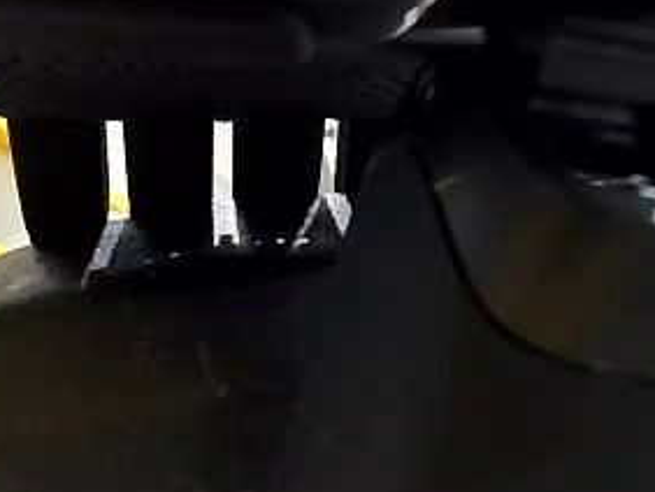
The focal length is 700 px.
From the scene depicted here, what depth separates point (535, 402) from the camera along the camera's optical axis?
67 mm

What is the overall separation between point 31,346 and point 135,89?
0.04 m

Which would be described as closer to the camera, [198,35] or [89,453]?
[198,35]

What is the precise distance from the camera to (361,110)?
85 millimetres

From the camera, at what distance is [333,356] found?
0.08 m

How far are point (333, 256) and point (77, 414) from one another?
0.124 ft

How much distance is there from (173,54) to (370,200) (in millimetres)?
23

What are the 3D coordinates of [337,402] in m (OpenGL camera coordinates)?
(0.001, -0.017, -0.075)

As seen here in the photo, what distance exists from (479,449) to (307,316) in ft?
0.08

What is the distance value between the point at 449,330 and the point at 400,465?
1.5cm

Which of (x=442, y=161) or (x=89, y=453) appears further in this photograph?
(x=89, y=453)

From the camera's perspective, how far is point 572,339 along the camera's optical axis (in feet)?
0.21

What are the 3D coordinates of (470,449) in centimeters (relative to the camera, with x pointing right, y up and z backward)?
(1.3, -1.9, -6.9)

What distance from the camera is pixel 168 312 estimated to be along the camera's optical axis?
0.281 feet

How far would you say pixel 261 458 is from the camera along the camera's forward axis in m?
0.09

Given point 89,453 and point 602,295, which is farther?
point 89,453

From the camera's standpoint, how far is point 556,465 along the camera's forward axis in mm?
70

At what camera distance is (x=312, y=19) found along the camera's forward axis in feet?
0.19

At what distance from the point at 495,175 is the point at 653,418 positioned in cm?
2.7

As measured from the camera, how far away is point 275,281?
0.275 ft

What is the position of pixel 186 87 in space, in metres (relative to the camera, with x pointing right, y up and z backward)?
(-0.016, 0.017, -0.077)
